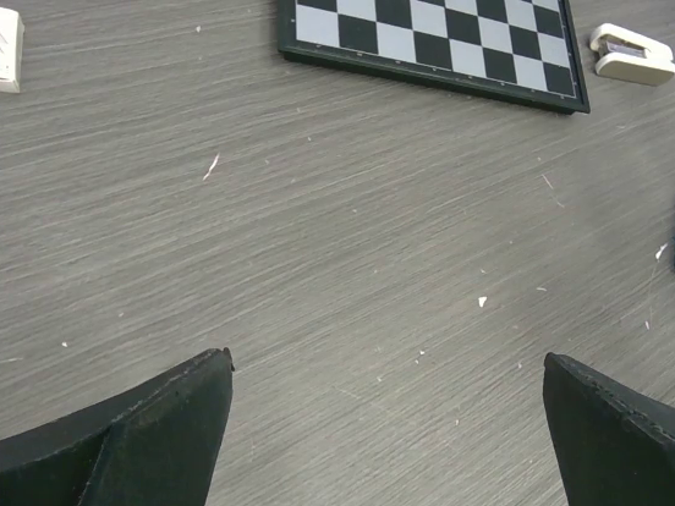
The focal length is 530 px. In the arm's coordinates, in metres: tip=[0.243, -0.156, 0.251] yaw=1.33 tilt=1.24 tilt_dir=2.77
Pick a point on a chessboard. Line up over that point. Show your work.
Chessboard: pixel (483, 48)
Going straight down, the gripper lands at: (265, 433)
Gap right in the image ~ 0.172 m
Gap up in the image ~ 0.361 m
Image right, in the arm's axes = (cos(yaw), sin(yaw)) = (cos(1.33), sin(1.33)) = (0.238, 0.971)
Image up, in the arm's axes = (-sin(yaw), cos(yaw)) = (-0.971, 0.238)
Move = gap right * image right + gap up * image up = 0.172 * (0.238, 0.971) + 0.361 * (-0.971, 0.238) = (-0.310, 0.253) m
Goal = tip + move = (0.243, -0.156) + (-0.310, 0.253) = (-0.067, 0.097) m
Distance to move = sqrt((-0.310)**2 + 0.253**2) = 0.400 m
Lined up already (within 0.02 m)? 0.400 >= 0.02, so no
